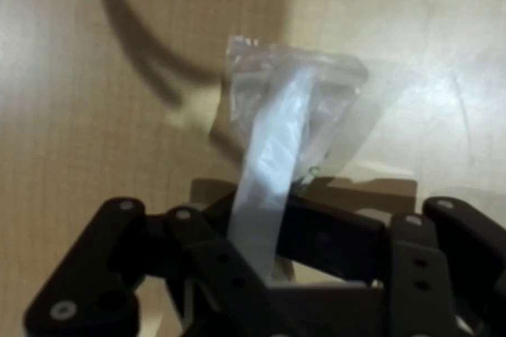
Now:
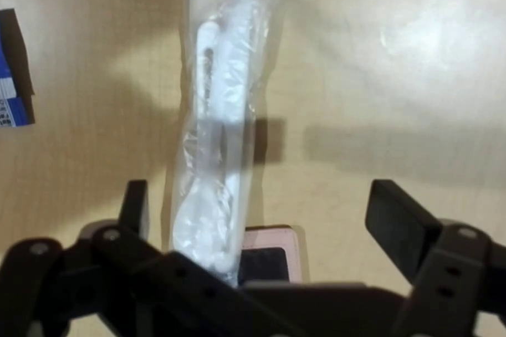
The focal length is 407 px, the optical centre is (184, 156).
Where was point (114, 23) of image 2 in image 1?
[108, 89]
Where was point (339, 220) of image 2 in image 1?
out of view
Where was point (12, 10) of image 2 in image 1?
out of view
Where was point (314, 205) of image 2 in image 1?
out of view
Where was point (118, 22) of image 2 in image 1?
[114, 88]
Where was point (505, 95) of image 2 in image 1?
out of view
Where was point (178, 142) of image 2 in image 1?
hidden
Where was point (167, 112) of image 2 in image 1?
hidden
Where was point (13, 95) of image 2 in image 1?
out of view
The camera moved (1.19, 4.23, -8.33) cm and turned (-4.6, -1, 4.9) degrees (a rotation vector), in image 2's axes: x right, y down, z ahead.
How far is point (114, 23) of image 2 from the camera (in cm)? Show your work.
In image 1: (108, 89)
Lens distortion: small
Without the rotation = (108, 89) rotated by (4.6, 1, -4.9) degrees = (107, 62)
Shift in y = 62 - 23 = 39 px
Pixels from centre = 62 - 156 = -94 px
Depth = (focal length × move down - pixels from centre × move ahead) / shift = (407 × 4.23 - (-94) × (-8.33)) / 39 = (1721.61 - 783.02) / 39 = 938.59 / 39 = 24.1 cm
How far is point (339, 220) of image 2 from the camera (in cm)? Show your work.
In image 1: out of view, so can't triangulate
Depth by eye ≈ 26.1 cm
